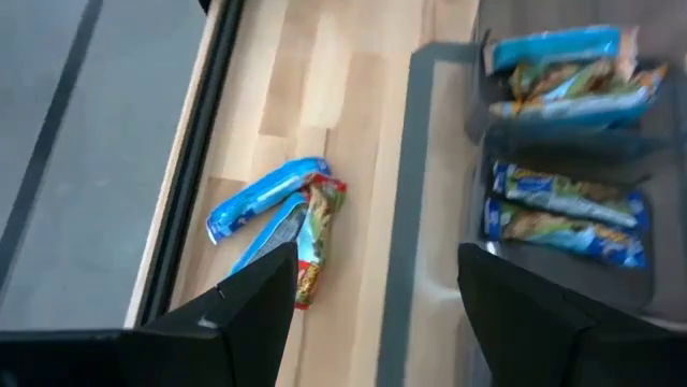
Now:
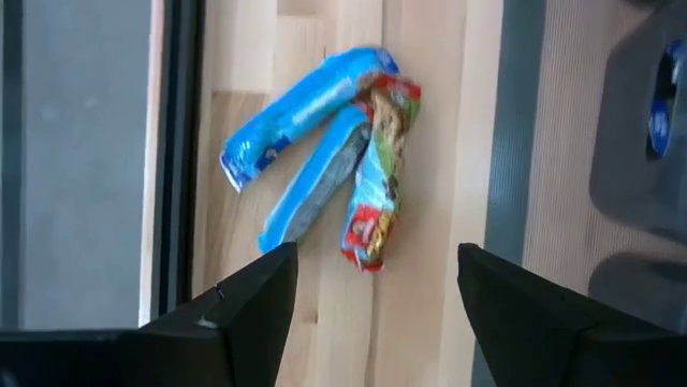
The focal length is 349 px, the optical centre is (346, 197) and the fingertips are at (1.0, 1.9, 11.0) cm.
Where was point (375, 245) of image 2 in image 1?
[303, 289]
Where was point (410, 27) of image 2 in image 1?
[342, 148]
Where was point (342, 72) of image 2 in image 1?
[294, 171]
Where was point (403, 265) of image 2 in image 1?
[324, 309]
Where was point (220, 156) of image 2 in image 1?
[206, 220]
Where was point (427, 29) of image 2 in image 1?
[353, 150]
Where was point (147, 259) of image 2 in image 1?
[139, 290]
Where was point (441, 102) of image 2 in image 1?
[359, 196]
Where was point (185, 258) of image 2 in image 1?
[167, 292]
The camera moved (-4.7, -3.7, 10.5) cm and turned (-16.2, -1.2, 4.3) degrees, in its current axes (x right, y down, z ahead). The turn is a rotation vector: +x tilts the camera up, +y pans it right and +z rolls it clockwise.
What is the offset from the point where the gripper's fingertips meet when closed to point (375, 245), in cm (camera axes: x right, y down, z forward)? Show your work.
Match in image 1: (303, 289)
Lens distortion: small
Corrected for the turn = (303, 289) rotated by (16.2, 1.2, -4.3) degrees = (315, 191)
Disparity in x = 315 - 375 = -60 px
Pixels from centre = 315 - 346 = -31 px
Depth = (focal length · move right - pixels from centre · move ahead) / disparity = (349 · (-4.7) - (-31) · 10.5) / (-60) = (-1640.3 - (-325.5)) / (-60) = -1314.8 / (-60) = 21.9 cm
Right of the camera = (x - centre x) · depth / focal length = (375 - 346) · 21.9 / 349 = 1.8 cm
Down from the camera = (y - centre y) · depth / focal length = (245 - 197) · 21.9 / 349 = 3.0 cm
From the fingertips = (right, down, depth) - fingertips = (1.8, 3.0, 21.9) - (1.0, 1.9, 11.0) = (0.8, 1.1, 10.9) cm
Would closing now pinch that exact spot? no
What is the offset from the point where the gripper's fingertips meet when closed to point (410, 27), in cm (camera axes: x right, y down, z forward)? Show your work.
Match in image 1: (342, 148)
Lens distortion: small
Corrected for the turn = (342, 148) rotated by (16.2, 1.2, -4.3) degrees = (341, 41)
Disparity in x = 341 - 410 = -69 px
Pixels from centre = 341 - 346 = -5 px
Depth = (focal length · move right - pixels from centre · move ahead) / disparity = (349 · (-4.7) - (-5) · 10.5) / (-69) = (-1640.3 - (-52.5)) / (-69) = -1587.8 / (-69) = 23.0 cm
Right of the camera = (x - centre x) · depth / focal length = (410 - 346) · 23.0 / 349 = 4.2 cm
Down from the camera = (y - centre y) · depth / focal length = (27 - 197) · 23.0 / 349 = -11.2 cm
From the fingertips = (right, down, depth) - fingertips = (4.2, -11.2, 23.0) - (1.0, 1.9, 11.0) = (3.2, -13.1, 12.0) cm
Would closing now pinch that exact spot? no
